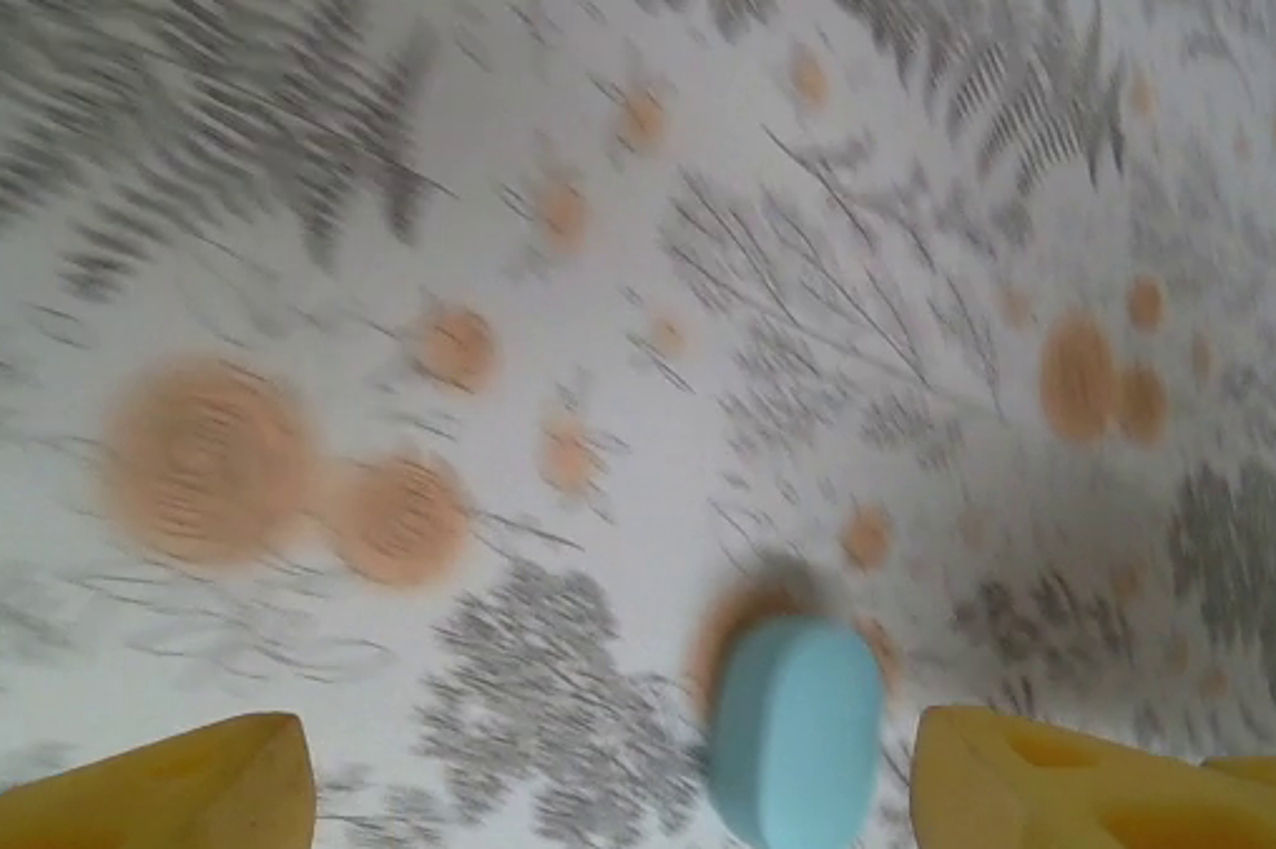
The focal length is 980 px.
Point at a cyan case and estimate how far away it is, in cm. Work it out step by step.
Position in the image: (797, 734)
Opposite edges: (704, 738), (880, 746)
Apparent span = √((880 − 704)² + (746 − 738)²) = 176 px
Real span ≈ 4.5 cm
Distance = focal length × real span ÷ apparent span = 980 × 4.5 ÷ 176 = 25.1 cm
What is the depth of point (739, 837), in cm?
24.2
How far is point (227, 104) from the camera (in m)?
0.194
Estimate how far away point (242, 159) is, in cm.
19.5
